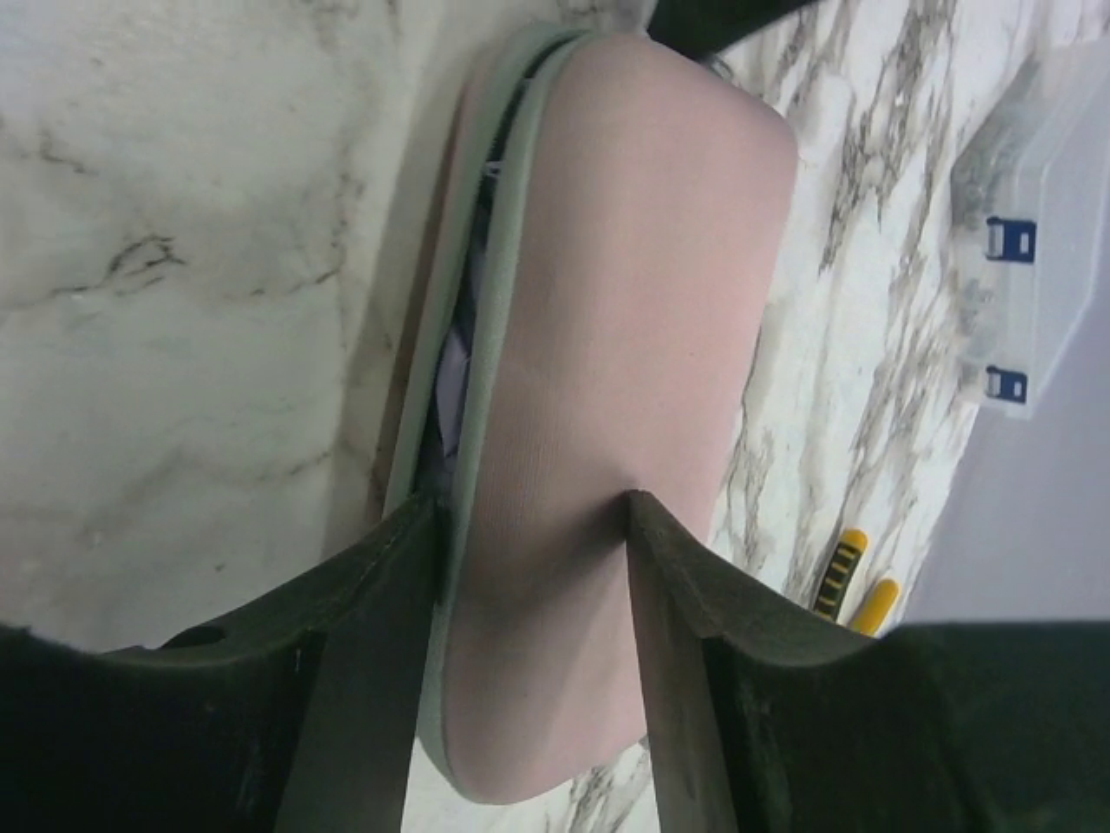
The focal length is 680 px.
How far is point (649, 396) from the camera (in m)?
0.149
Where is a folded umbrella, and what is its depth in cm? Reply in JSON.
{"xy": [607, 261], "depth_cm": 13.5}
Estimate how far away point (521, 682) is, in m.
0.149
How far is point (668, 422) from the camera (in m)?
0.154
